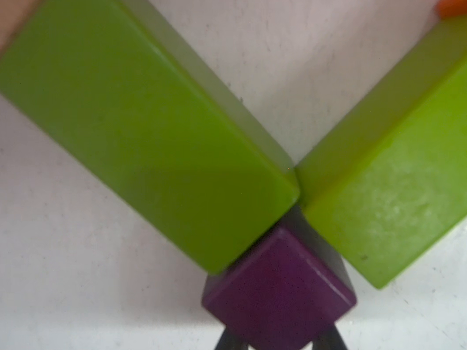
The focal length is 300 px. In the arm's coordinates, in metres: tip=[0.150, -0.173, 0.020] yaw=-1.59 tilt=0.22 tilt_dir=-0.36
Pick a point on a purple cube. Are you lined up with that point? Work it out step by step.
Purple cube: pixel (278, 294)
Going straight down, the gripper lands at: (276, 324)
Error right in the picture ≈ 0.000 m
Error up in the picture ≈ 0.021 m
Picture right, in the arm's axes = (cos(yaw), sin(yaw)) = (cos(-1.59), sin(-1.59)) = (-0.019, -1.000)
Picture up, in the arm's axes = (-sin(yaw), cos(yaw)) = (1.000, -0.019)
Move = error right × picture right + error up × picture up = 0.000 × (-0.019, -1.000) + 0.021 × (1.000, -0.019) = (0.021, 0.000) m
Goal = tip + move = (0.150, -0.173) + (0.021, 0.000) = (0.171, -0.173) m
Length of the move = √(0.021² + 0.000²) = 0.021 m
Lined up (within 0.02 m)? 0.021 ≥ 0.02, so no
